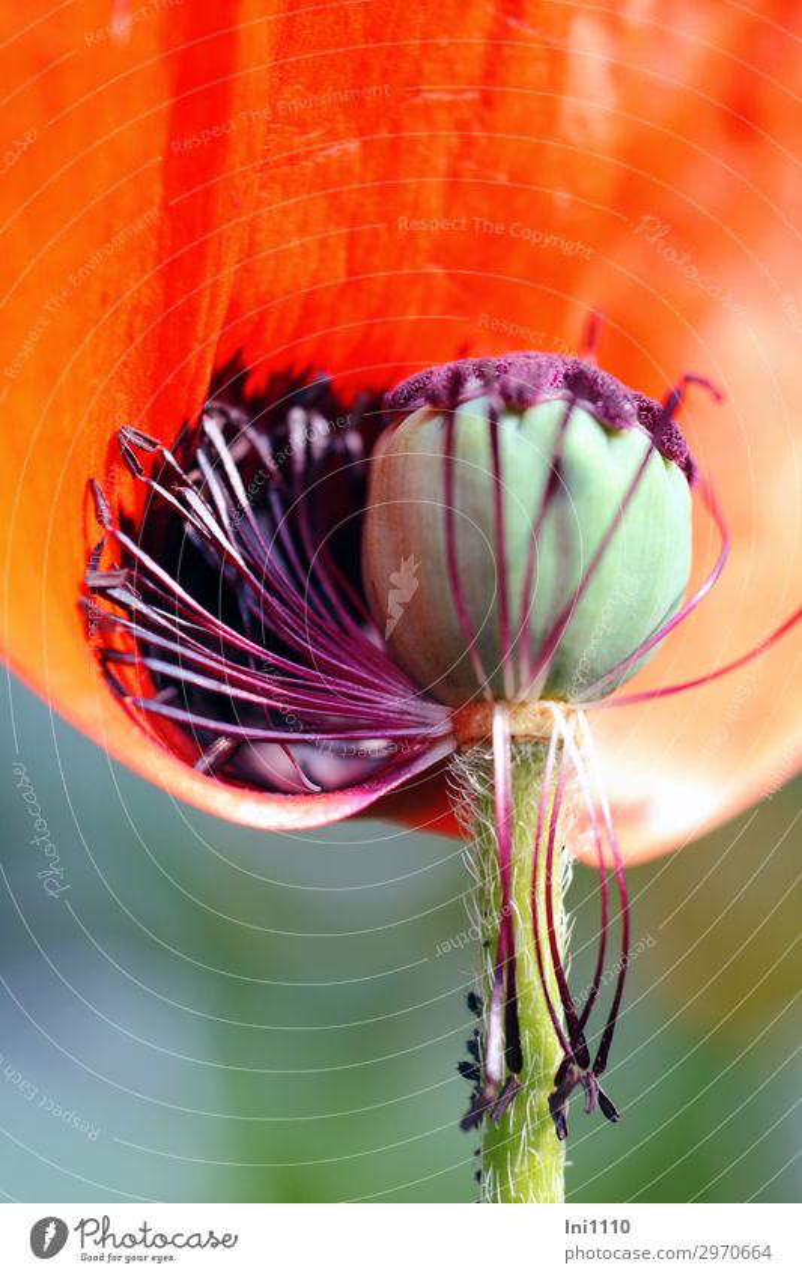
Between the spot at pixel (8, 1032) and the spot at pixel (91, 518), the object deeper in the scene is the spot at pixel (8, 1032).
The range from the camera to the poppy seed capsule is 139 mm.
Of the spot at pixel (387, 993) and the spot at pixel (71, 652), the lower depth value goes to the spot at pixel (71, 652).
The distance from the poppy seed capsule at (525, 528) to the spot at pixel (387, 993) is 65 mm.
